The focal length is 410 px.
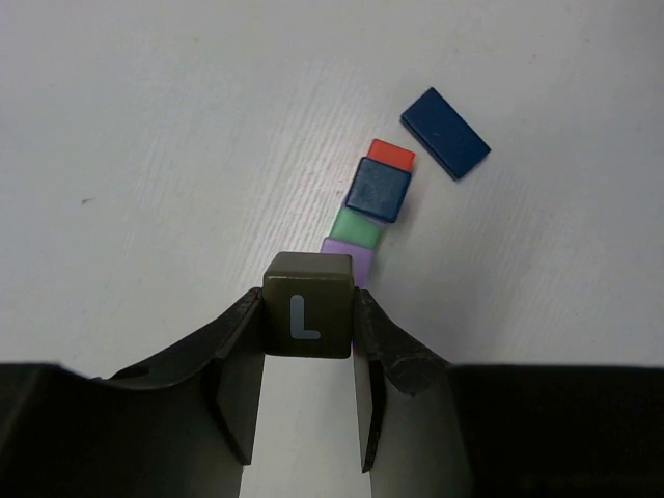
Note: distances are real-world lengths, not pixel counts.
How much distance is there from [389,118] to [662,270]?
215 mm

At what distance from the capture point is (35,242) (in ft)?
1.073

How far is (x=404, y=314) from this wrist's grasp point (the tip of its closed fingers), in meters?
0.162

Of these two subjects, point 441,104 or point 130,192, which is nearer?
point 441,104

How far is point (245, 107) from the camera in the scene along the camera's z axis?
30.5 centimetres

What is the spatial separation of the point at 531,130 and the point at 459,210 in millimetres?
74

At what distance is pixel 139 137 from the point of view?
314 mm

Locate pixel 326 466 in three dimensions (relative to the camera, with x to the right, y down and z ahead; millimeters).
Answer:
(2, 162, 307)

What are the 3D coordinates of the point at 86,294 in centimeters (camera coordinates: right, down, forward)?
(-19.0, 3.3, 32.4)

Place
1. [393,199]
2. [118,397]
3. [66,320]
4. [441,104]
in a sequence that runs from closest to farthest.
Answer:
[118,397] → [393,199] → [441,104] → [66,320]

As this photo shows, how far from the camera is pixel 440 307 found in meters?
0.293

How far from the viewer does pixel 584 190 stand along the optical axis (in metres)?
0.280

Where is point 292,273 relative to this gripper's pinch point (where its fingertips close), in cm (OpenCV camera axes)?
(-0.5, -1.0, -1.9)

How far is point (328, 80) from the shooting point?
0.974ft

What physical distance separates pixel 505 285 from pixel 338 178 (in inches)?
5.58

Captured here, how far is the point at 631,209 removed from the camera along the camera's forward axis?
277 mm

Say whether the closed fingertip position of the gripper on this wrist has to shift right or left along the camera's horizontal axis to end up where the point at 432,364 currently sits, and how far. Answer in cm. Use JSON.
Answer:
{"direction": "right", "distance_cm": 2.7}

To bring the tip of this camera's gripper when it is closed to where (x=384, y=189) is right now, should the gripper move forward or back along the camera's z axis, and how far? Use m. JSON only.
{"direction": "forward", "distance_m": 0.073}

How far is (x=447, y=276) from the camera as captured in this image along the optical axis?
0.959ft

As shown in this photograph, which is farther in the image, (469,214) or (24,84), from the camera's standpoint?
(24,84)

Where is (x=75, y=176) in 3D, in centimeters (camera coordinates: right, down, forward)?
(-19.8, -6.1, 32.1)

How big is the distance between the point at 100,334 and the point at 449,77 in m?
0.331

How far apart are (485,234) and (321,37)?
7.32 inches

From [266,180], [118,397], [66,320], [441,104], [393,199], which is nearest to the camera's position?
[118,397]

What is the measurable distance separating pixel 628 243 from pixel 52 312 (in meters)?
0.437

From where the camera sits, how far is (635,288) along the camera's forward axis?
10.94 inches

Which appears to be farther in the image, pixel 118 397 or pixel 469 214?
pixel 469 214
